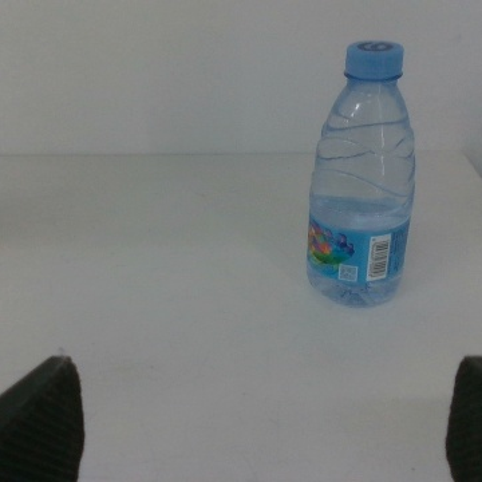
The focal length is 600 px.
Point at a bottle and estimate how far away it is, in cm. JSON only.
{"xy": [363, 176], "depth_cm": 35.4}
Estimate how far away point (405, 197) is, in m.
0.366
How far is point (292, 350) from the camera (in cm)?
36.8
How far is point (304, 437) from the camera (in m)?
0.310
